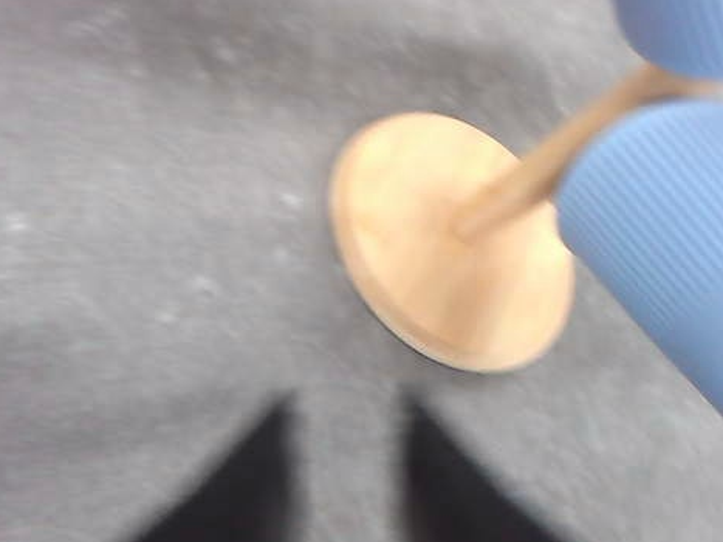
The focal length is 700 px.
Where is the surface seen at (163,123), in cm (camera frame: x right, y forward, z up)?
(-9.4, 33.1, 7.1)

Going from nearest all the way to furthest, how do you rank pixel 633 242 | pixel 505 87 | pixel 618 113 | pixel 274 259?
pixel 633 242 → pixel 618 113 → pixel 274 259 → pixel 505 87

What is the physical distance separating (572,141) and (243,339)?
0.167 m

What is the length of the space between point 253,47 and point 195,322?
0.167m

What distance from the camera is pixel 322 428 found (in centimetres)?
30.4

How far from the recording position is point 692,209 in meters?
0.204

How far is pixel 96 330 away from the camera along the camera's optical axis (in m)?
0.276

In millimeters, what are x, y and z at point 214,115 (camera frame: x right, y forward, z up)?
(-74, 348, 78)

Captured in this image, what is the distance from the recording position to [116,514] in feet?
0.828

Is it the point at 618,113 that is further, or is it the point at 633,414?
the point at 633,414

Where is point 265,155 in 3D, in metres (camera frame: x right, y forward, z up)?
(-0.049, 0.352, 0.058)

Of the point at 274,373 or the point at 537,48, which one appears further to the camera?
the point at 537,48

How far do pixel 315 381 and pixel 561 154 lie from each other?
0.491 feet

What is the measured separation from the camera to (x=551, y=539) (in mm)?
82

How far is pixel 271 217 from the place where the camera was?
1.110 feet

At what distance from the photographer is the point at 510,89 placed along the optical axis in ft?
1.565

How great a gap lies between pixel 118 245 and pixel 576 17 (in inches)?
16.79

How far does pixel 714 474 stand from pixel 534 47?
1.008 feet

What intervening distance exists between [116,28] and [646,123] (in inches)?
10.01

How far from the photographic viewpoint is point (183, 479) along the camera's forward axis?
0.881 ft

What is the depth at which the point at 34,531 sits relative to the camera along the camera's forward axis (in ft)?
0.782

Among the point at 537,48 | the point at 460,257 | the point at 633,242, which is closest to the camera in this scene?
the point at 633,242

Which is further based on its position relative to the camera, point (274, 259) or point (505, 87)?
point (505, 87)
